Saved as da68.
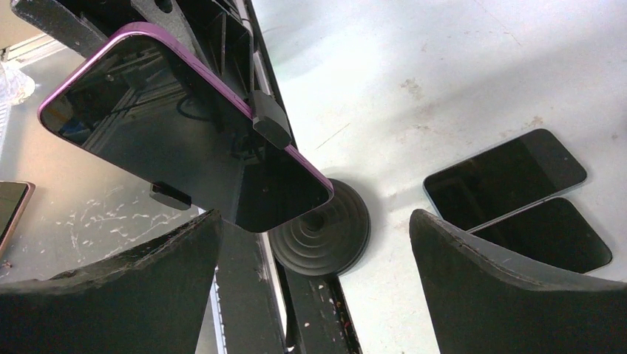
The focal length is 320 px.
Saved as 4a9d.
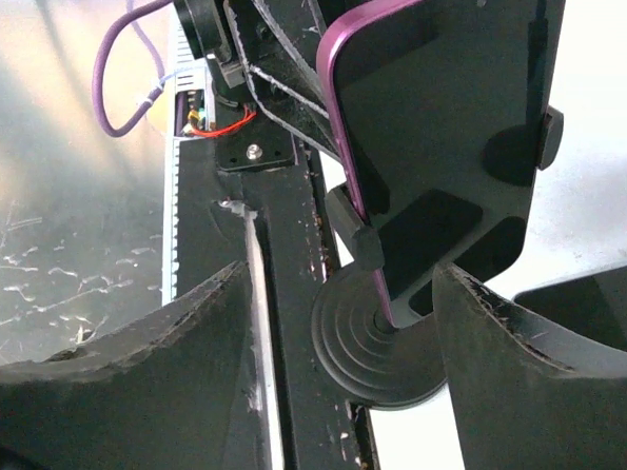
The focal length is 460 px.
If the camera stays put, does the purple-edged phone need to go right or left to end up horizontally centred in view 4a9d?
Left
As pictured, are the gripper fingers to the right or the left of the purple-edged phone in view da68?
Right
